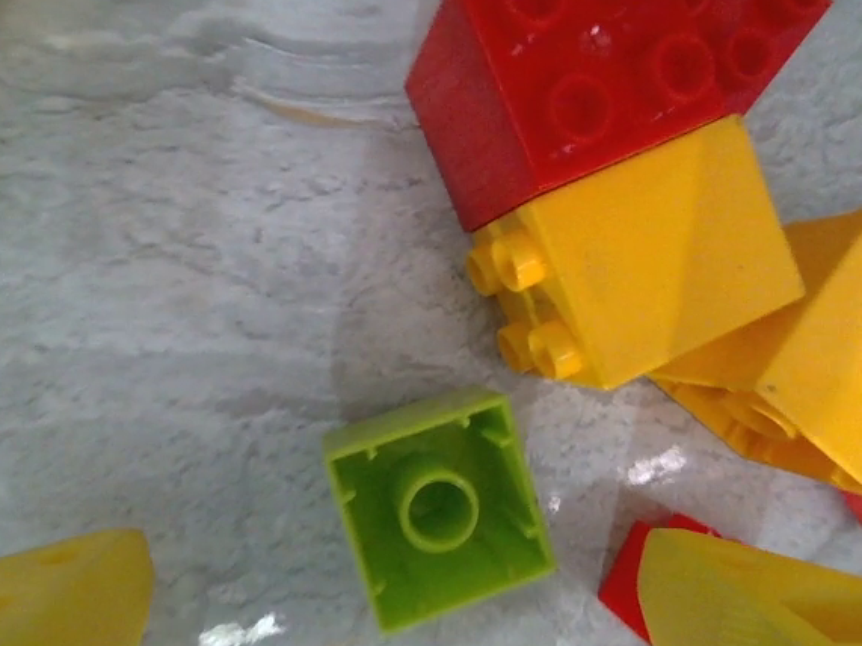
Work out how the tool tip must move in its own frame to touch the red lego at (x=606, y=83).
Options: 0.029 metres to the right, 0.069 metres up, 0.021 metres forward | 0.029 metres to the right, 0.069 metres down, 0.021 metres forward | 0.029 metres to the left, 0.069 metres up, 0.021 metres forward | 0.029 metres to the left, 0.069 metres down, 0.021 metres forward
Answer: 0.029 metres to the right, 0.069 metres up, 0.021 metres forward
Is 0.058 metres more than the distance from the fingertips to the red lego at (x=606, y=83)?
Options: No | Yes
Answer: No
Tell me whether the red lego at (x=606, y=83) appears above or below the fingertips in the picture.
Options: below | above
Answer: above
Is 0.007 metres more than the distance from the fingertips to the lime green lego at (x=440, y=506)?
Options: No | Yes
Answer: No
